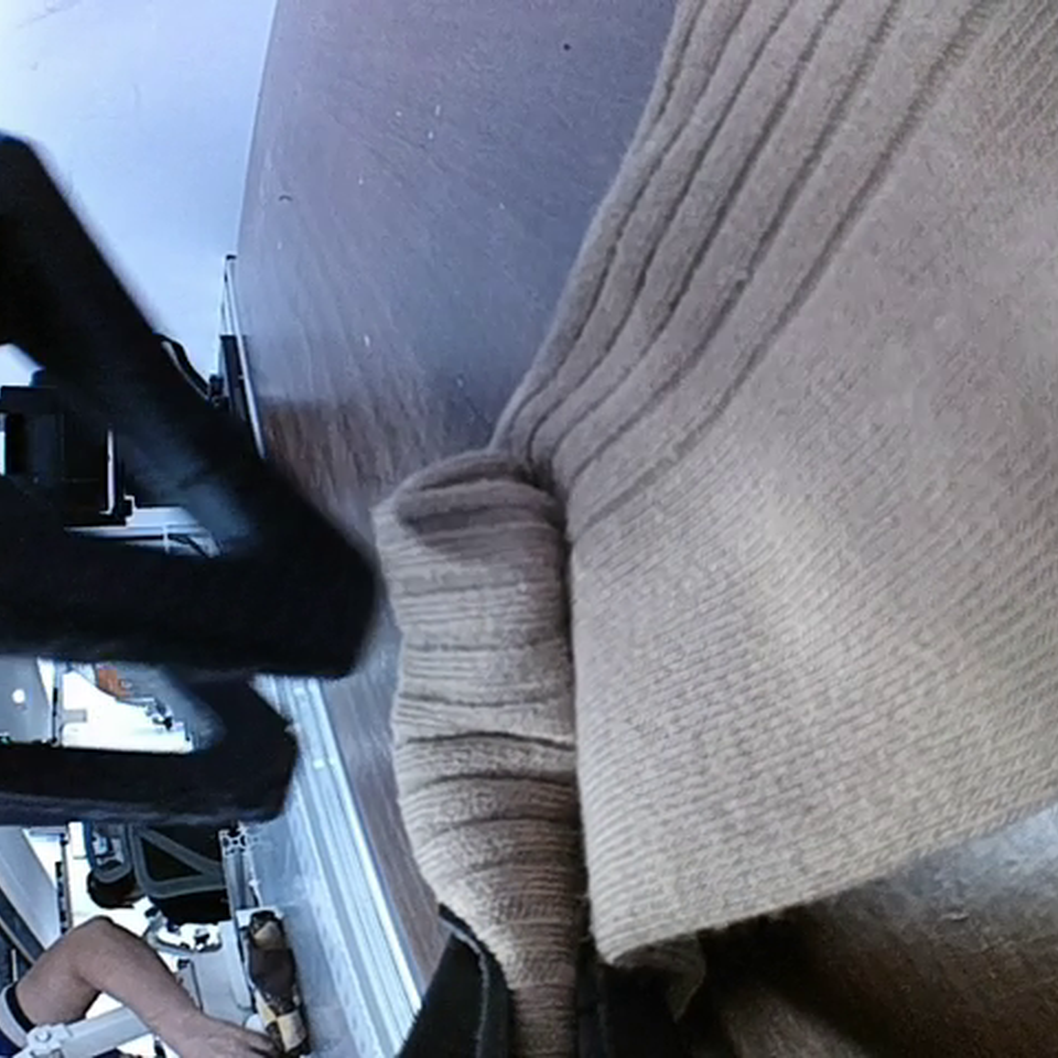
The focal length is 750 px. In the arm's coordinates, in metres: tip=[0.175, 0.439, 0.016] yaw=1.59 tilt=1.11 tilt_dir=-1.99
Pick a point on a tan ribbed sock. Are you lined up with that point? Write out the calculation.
Tan ribbed sock: pixel (867, 417)
Where the gripper would land if lowered straight down: (603, 906)
Offset right in the picture ≈ 0.043 m
Offset up in the picture ≈ 0.063 m
Picture right, in the arm's axes = (cos(yaw), sin(yaw)) = (cos(1.59), sin(1.59)) = (-0.019, 1.000)
Picture up, in the arm's axes = (-sin(yaw), cos(yaw)) = (-1.000, -0.019)
Move = offset right * picture right + offset up * picture up = 0.043 * (-0.019, 1.000) + 0.063 * (-1.000, -0.019) = (-0.064, 0.042) m
Target = tip + move = (0.175, 0.439) + (-0.064, 0.042) = (0.111, 0.481) m
Length of the move = sqrt((-0.064)^2 + 0.042^2) = 0.077 m
Lined up (within 0.02 m)? 0.077 >= 0.02, so no
